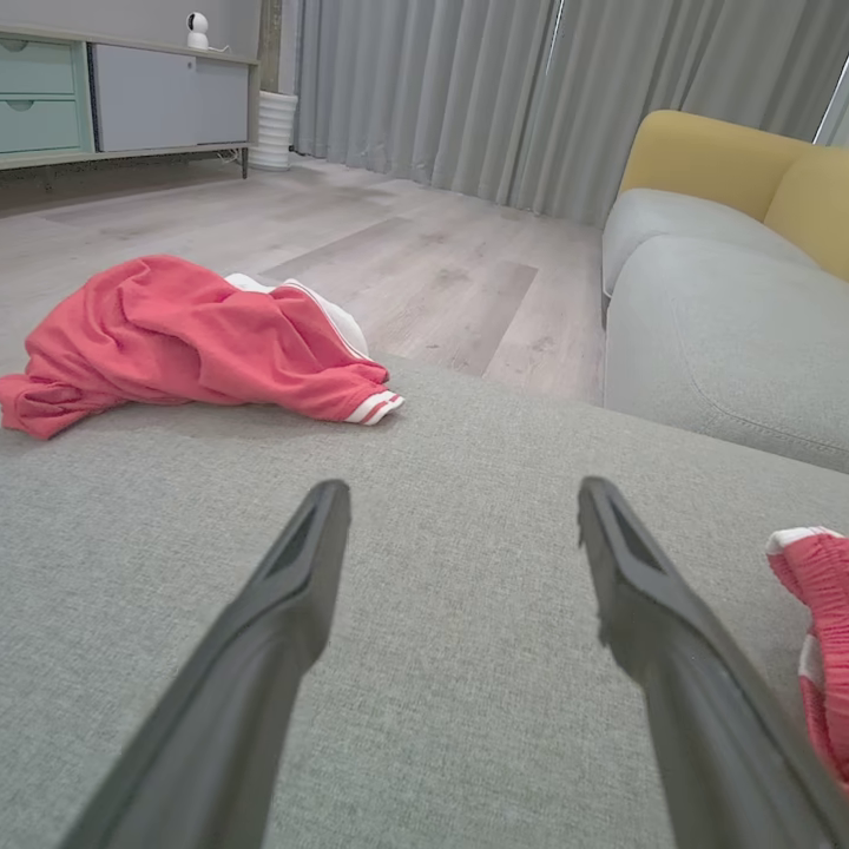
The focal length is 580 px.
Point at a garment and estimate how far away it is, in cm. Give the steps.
Location: (170, 334)
Edge pixels: (28, 350), (361, 335)
Apparent span = sqrt((361 - 28)^2 + (350 - 335)^2) = 333 px
True span ≈ 19.7 cm
Distance from the camera = focal length * true span / apparent span = 580 * 19.7 / 333 = 34.3 cm
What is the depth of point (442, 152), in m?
3.50
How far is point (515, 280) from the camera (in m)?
2.11
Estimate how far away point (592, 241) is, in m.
3.04
